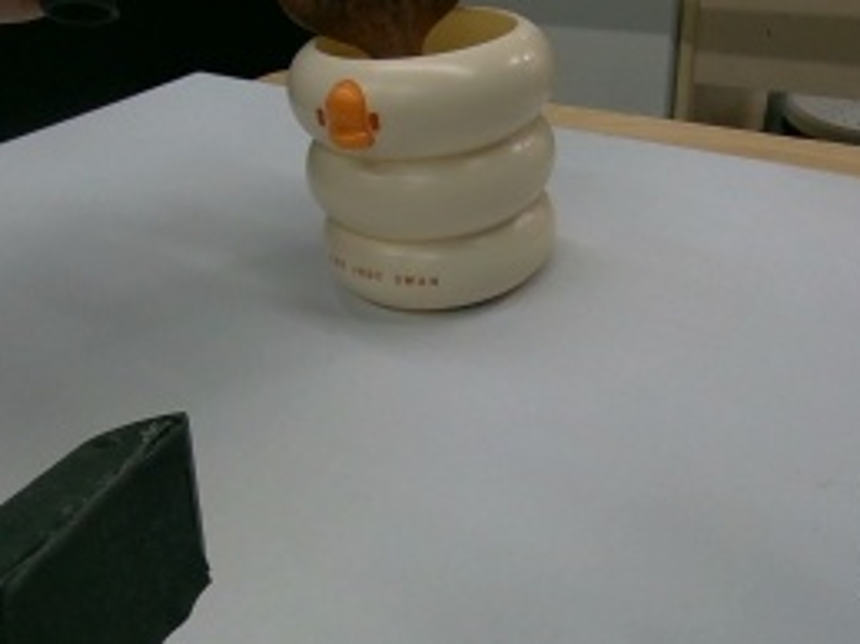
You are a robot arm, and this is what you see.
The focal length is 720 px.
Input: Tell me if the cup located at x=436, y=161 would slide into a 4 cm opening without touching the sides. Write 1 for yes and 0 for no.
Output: 0
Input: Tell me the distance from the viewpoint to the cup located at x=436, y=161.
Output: 0.260 m
